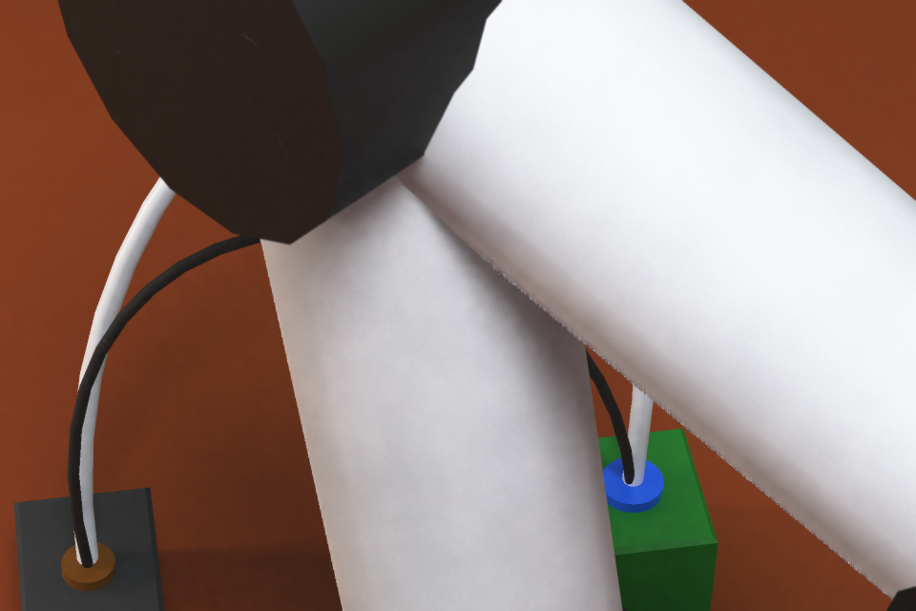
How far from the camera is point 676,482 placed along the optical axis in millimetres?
1092

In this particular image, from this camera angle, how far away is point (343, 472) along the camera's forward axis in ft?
2.52

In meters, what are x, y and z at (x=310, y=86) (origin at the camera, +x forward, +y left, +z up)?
(0.644, 0.034, 0.051)

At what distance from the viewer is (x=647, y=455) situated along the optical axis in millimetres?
1102

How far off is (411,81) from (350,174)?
0.086 feet

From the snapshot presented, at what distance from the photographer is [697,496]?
1.09 meters

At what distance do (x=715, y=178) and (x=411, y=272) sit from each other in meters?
0.09

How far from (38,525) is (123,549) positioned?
36 mm

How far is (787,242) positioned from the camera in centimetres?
68.1

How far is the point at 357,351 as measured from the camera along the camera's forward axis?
2.411 ft

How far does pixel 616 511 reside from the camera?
3.546 feet

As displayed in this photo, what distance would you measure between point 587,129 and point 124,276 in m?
0.39

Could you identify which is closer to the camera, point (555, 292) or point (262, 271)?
point (555, 292)

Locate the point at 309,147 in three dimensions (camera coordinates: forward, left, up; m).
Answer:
(0.658, 0.035, 0.037)

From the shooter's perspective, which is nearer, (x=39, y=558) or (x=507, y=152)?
(x=507, y=152)

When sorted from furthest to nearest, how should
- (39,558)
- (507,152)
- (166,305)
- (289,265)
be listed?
(166,305) > (39,558) > (289,265) > (507,152)

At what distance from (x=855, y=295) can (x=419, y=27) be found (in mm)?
128

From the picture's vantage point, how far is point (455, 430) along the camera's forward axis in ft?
2.45

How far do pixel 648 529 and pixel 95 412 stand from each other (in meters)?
0.22

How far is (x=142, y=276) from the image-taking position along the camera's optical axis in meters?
1.24

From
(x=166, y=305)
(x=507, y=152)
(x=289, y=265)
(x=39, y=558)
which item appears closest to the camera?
(x=507, y=152)

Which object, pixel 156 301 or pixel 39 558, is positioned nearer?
pixel 39 558

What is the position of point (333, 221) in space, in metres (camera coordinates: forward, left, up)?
(0.710, 0.032, 0.022)
